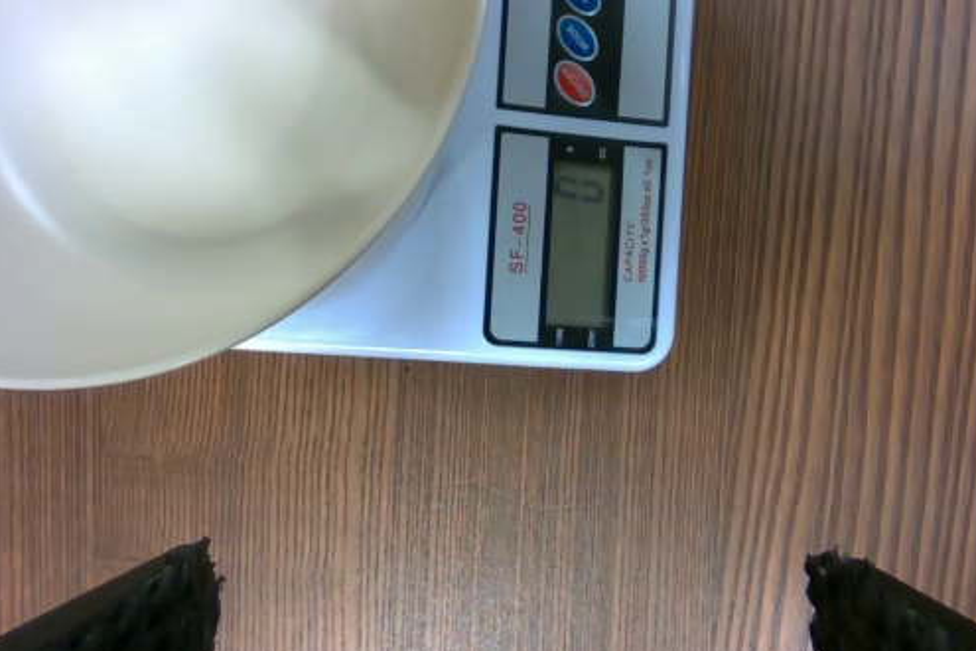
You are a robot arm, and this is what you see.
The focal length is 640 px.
(1) If you had to point to where the white bowl near (166, 150) isn't, would you point right or left of centre?
Solution: right
(2) In which direction, left or right, would the white bowl near (166, 150) travel across the frame if it were brought toward the middle?
Solution: right
